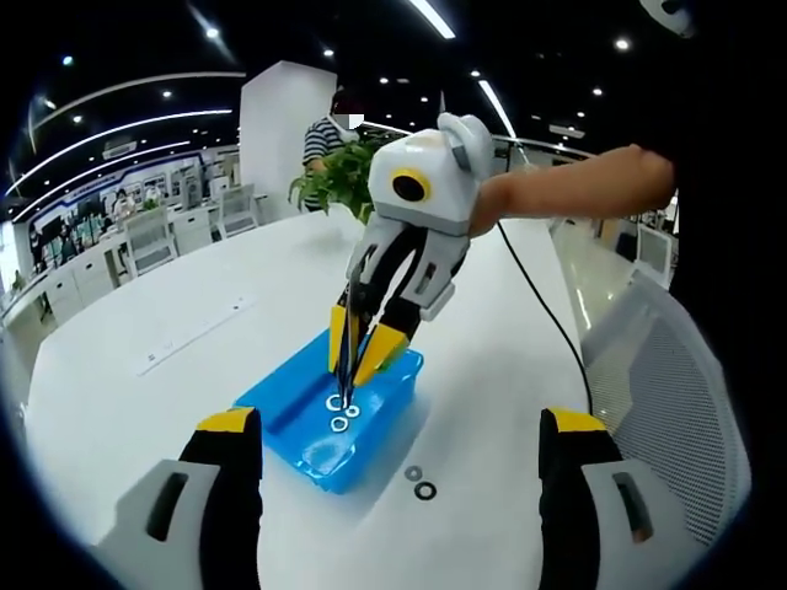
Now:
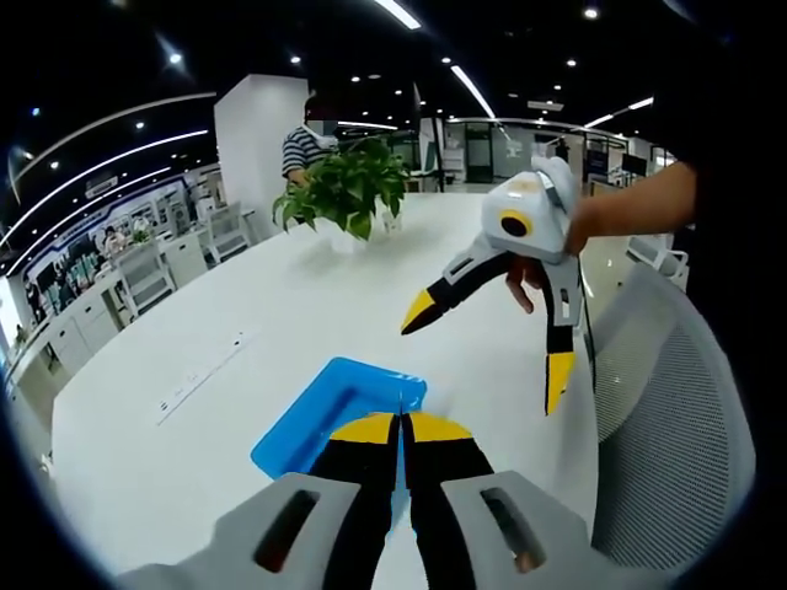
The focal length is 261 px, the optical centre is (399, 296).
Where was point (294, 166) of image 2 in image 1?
[315, 155]
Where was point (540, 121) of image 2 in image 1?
[560, 146]
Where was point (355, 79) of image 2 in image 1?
[384, 80]
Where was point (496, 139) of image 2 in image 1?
[514, 159]
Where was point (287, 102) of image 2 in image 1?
[314, 93]
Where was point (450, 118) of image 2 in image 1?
hidden
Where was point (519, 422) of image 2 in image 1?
[509, 413]
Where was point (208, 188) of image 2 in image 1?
[223, 169]
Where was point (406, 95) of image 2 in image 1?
[432, 103]
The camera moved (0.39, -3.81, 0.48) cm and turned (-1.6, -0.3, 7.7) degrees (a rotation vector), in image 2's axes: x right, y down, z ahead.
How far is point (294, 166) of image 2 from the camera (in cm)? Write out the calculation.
Match in image 1: (315, 155)
Lens distortion: too large to triangulate
Estimated depth ≈ 128.0 cm
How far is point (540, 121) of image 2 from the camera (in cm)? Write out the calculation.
Match in image 1: (560, 146)
Lens distortion: too large to triangulate
Estimated depth ≈ 440.2 cm
